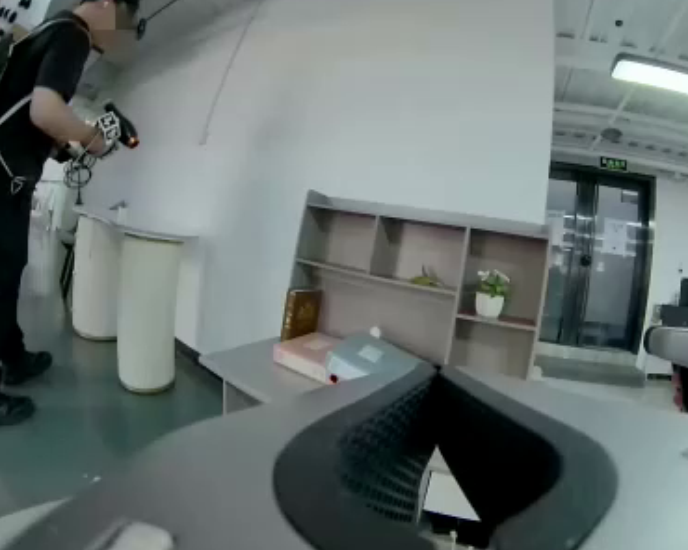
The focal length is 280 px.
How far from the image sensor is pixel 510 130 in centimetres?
80.6

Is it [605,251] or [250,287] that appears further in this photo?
[605,251]

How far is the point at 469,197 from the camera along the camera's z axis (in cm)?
89.6

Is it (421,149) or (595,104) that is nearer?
(421,149)

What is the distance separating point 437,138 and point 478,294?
0.615m

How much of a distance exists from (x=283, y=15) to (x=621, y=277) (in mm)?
4434

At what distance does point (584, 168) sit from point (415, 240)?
10.280 ft

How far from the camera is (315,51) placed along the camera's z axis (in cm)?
124.2

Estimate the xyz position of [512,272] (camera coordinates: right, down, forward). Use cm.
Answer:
(55.7, 0.4, 82.6)

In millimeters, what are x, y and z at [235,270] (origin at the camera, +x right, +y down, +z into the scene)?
(-553, -16, 1466)

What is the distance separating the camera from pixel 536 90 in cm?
74.0

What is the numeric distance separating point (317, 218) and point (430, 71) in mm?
787

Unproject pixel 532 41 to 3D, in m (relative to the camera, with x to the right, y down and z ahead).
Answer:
(0.713, -0.963, 0.721)

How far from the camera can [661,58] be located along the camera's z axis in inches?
29.48

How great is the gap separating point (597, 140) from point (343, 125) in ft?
9.398

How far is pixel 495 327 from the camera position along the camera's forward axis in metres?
0.861

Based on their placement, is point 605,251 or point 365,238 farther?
point 605,251

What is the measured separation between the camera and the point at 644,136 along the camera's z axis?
1.545m

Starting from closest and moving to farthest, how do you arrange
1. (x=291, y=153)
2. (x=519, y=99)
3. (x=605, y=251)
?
(x=519, y=99), (x=291, y=153), (x=605, y=251)

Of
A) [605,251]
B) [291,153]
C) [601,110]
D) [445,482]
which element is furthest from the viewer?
[605,251]

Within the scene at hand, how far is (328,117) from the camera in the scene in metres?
1.190

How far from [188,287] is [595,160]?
4.023 meters

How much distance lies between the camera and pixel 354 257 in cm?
111.9
